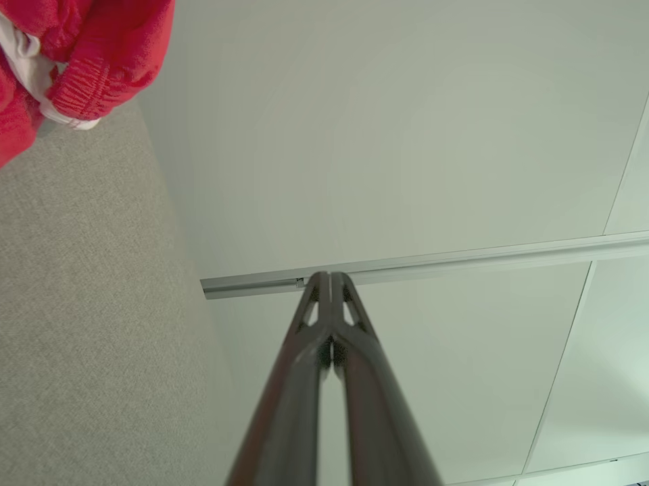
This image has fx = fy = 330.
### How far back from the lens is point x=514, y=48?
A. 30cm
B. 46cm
B

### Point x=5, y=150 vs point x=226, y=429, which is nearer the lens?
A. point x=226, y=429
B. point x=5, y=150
B

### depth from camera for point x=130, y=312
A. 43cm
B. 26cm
B

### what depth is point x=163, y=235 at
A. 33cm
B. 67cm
A

